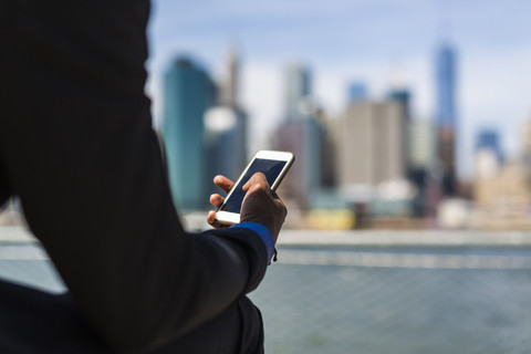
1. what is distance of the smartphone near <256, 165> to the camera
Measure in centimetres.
112 centimetres
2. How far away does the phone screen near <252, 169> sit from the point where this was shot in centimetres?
111 centimetres
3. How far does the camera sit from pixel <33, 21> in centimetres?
73 centimetres
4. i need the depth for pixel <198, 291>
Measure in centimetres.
78 centimetres
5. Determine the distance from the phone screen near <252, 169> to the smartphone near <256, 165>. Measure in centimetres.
1 centimetre
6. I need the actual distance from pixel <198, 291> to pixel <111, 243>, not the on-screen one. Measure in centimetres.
10 centimetres
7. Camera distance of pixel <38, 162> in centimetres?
72 centimetres
